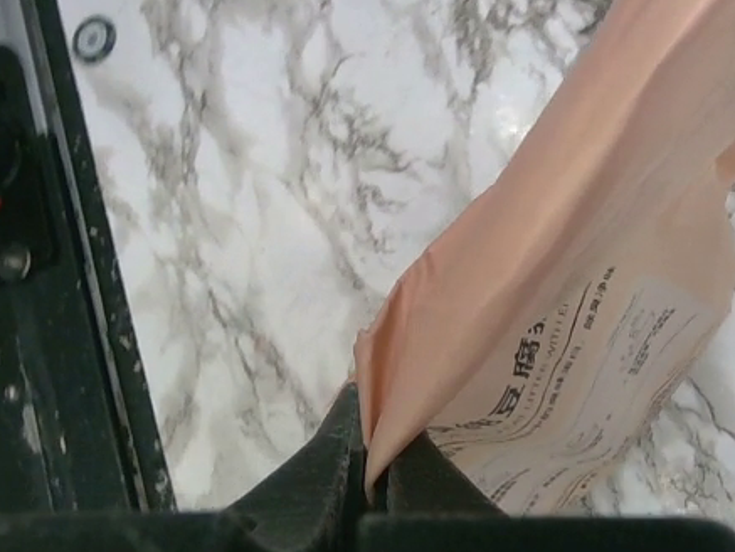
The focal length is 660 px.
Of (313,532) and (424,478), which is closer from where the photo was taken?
(313,532)

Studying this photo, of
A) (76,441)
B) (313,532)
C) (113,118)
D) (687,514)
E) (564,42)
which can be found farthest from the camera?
(113,118)

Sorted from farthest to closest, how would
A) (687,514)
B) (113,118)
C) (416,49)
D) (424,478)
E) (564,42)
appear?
(113,118), (416,49), (564,42), (687,514), (424,478)

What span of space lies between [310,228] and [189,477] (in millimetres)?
190

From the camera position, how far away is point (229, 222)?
1.574 feet

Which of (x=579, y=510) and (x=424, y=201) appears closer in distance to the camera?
(x=579, y=510)

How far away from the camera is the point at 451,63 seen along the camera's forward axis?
447 mm

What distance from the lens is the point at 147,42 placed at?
532mm

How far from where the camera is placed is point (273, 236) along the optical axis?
1.531 feet

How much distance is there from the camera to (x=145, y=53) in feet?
1.742

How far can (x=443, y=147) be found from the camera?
439 millimetres

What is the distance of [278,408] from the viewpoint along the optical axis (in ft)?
1.452

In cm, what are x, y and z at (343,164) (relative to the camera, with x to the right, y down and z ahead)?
(-1.6, -7.6, 45.9)

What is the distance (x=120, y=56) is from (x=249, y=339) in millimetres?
257

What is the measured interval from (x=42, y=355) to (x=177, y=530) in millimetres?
533

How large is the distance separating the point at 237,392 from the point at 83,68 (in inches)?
11.72

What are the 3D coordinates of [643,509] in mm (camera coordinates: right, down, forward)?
(157, 133, 361)

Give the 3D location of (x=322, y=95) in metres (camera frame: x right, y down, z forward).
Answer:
(-0.031, -0.127, 0.475)

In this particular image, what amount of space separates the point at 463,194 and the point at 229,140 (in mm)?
180

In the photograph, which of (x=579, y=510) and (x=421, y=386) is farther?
(x=579, y=510)

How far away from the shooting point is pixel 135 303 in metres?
0.492

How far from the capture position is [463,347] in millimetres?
104

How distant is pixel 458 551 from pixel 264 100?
0.484 meters
